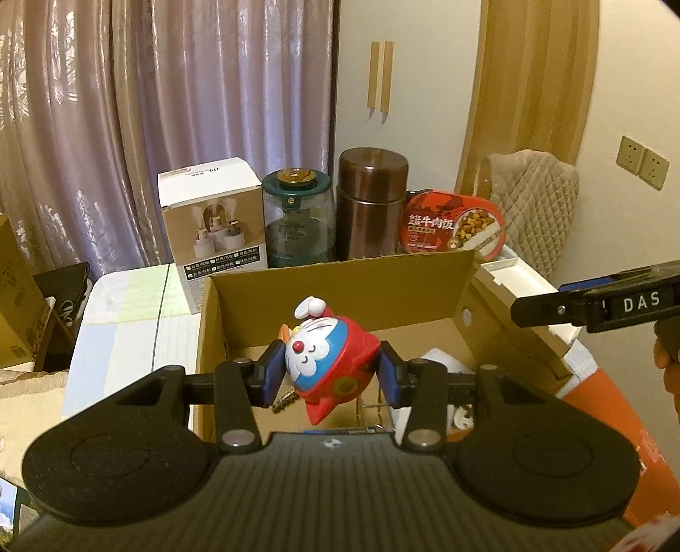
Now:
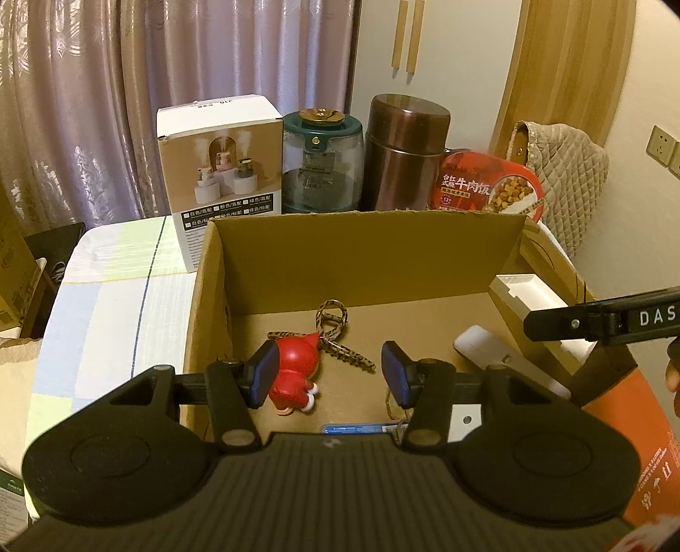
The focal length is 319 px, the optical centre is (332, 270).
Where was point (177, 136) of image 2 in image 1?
[177, 206]
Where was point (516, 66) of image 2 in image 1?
[476, 103]
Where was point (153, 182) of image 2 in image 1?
[153, 225]
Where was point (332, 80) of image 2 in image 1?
[315, 120]
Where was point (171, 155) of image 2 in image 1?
[172, 220]
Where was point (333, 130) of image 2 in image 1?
[305, 190]
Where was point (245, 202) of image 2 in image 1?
[236, 255]
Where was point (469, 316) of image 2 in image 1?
[432, 340]
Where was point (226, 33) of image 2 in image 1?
[213, 81]
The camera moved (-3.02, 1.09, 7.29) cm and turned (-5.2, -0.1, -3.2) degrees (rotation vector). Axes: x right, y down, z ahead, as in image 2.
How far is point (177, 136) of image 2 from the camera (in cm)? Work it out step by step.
Same point in image 1: (177, 206)
Lens distortion: too large to triangulate
Depth ≈ 26.1 cm
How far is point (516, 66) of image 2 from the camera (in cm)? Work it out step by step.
Same point in image 1: (476, 103)
Lens distortion: too large to triangulate
Depth ≈ 41.7 cm
